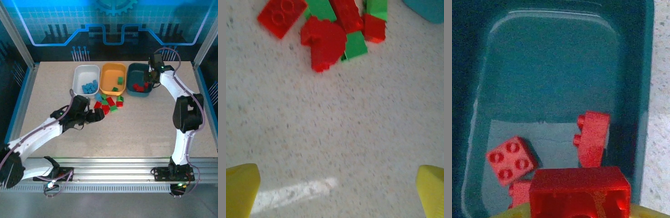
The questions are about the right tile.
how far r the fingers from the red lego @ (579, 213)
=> approximately 2.1 cm
